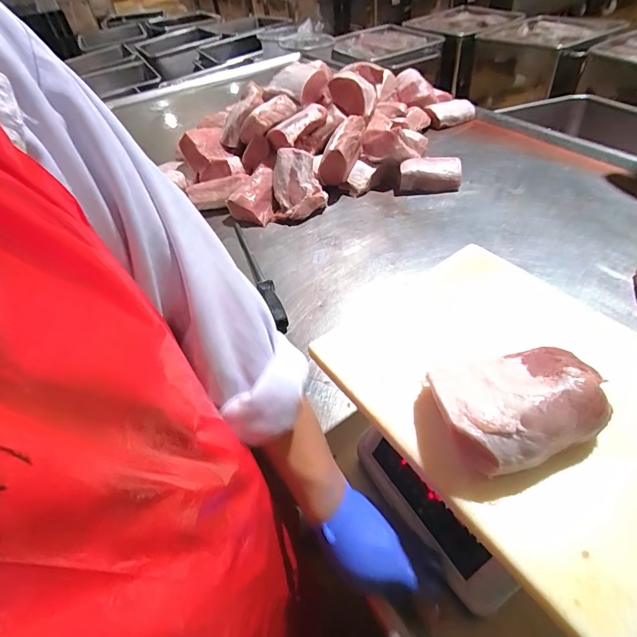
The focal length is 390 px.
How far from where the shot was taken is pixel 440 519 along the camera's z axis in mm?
447

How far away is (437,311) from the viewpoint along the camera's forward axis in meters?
0.646

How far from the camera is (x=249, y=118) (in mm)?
1020

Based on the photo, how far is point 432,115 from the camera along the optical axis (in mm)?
1379

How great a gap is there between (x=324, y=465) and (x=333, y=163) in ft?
2.768

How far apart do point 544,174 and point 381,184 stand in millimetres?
461

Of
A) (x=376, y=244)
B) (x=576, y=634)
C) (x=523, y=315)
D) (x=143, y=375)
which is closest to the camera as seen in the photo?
(x=143, y=375)

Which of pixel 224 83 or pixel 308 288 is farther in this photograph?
pixel 224 83

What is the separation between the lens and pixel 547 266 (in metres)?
0.826

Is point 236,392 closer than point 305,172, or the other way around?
point 236,392

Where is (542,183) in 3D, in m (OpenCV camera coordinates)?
(0.609, -0.366, 1.062)

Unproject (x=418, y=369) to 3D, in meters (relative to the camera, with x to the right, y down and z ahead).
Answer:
(0.172, 0.088, 0.674)

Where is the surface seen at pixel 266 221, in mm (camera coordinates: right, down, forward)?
(-135, -252, 1015)

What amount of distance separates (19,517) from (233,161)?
3.526ft

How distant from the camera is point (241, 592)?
27.2 centimetres

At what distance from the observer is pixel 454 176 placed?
3.427 feet

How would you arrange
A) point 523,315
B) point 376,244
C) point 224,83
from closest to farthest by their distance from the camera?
point 523,315 → point 376,244 → point 224,83

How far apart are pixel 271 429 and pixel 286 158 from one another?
812 mm

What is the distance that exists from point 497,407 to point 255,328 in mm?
220

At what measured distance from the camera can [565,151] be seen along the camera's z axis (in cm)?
120.6

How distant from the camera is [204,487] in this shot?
24.0 centimetres

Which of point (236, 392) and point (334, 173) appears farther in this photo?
point (334, 173)

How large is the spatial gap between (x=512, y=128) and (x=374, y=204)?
73.5cm
